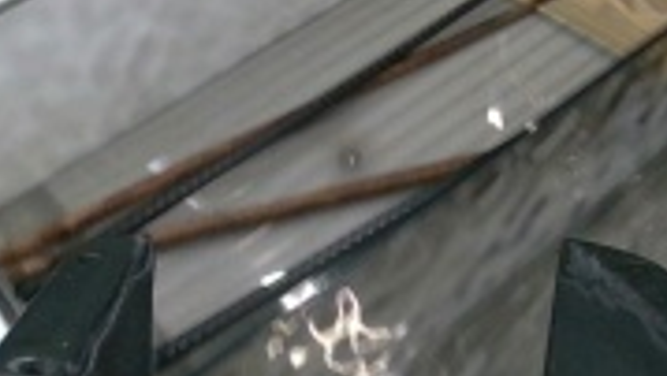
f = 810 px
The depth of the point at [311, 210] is 11.5 inches.
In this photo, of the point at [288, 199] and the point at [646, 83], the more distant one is the point at [288, 199].
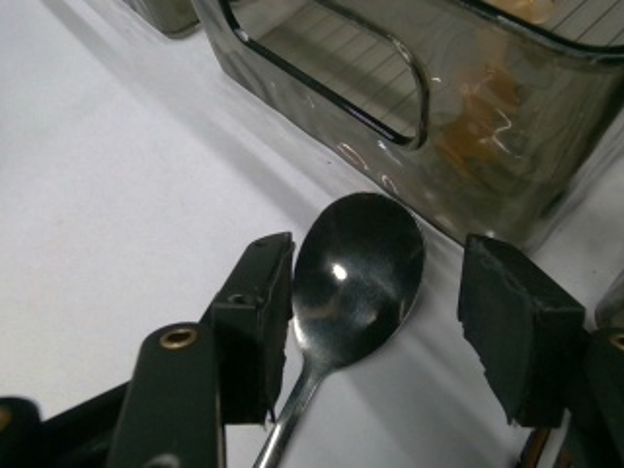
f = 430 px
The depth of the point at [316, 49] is 7.2 inches.
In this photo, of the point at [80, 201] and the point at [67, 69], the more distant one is the point at [67, 69].
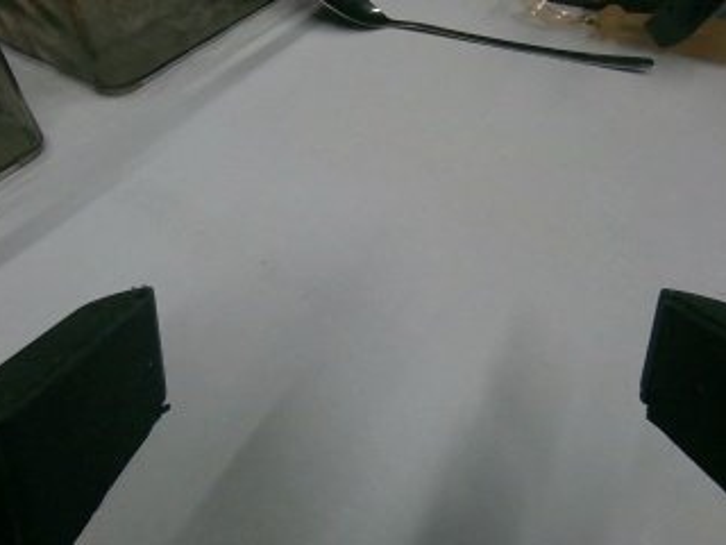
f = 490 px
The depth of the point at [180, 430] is 4.8 inches.
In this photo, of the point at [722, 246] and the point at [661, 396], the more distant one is the point at [722, 246].
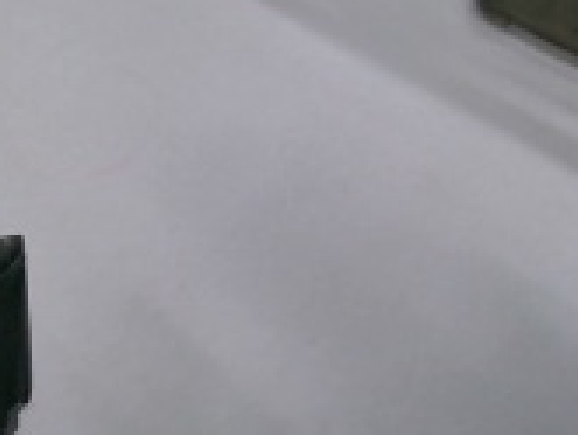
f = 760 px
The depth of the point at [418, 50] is 7.8 inches.
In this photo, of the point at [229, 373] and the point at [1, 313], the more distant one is the point at [229, 373].
